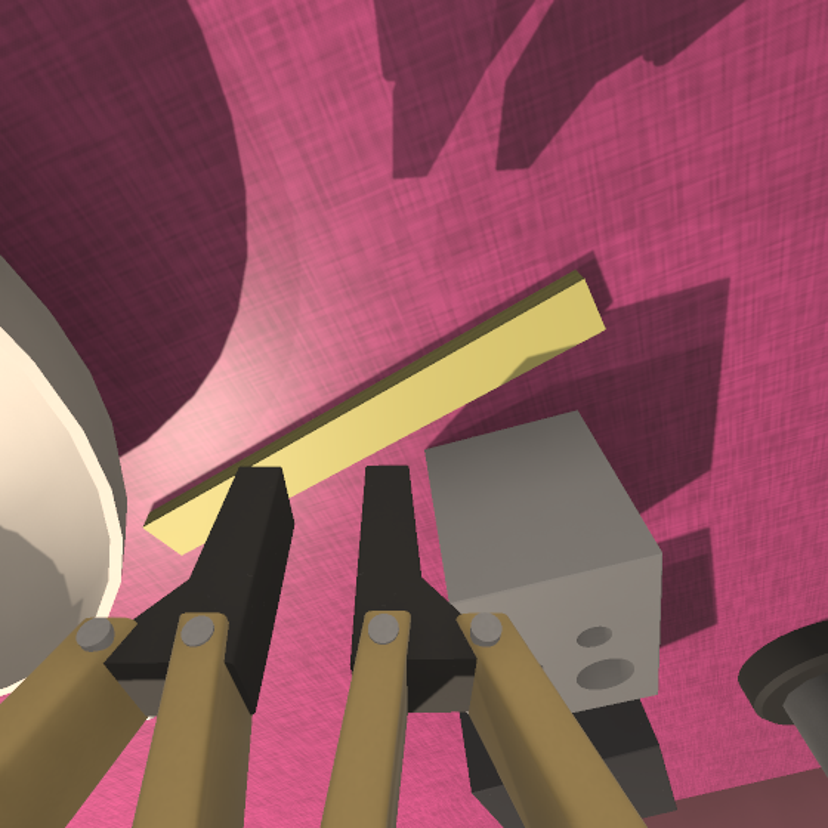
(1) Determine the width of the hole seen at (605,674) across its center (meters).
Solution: 0.02
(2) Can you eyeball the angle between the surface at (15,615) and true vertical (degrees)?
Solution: 25
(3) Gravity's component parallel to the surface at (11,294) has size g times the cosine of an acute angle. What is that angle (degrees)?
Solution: 20
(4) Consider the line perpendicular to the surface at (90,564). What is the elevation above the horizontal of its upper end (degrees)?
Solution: 25
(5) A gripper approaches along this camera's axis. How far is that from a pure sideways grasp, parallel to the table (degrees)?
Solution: 54
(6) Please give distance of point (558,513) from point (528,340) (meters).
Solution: 0.06
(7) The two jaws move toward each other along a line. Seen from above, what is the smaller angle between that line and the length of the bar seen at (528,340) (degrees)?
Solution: 31
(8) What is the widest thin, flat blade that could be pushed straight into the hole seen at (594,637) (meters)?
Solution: 0.01
